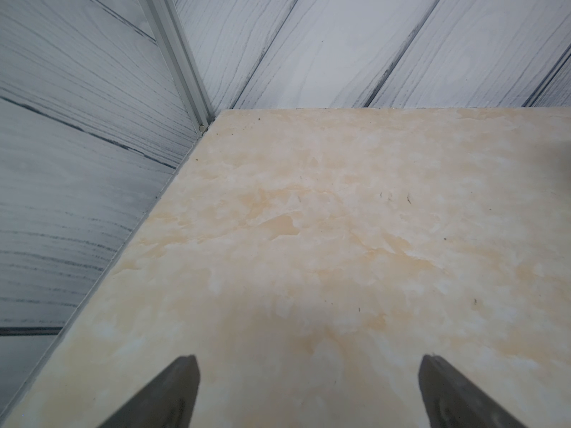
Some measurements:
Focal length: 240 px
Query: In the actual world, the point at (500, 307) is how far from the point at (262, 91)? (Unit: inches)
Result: 13.5 inches
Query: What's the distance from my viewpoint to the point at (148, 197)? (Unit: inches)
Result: 12.3 inches
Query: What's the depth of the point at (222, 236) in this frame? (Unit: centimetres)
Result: 23.5 centimetres
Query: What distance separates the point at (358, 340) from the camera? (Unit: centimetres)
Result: 16.0 centimetres
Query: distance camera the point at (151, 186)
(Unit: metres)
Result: 0.315 metres
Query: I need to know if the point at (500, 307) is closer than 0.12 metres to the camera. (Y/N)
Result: N
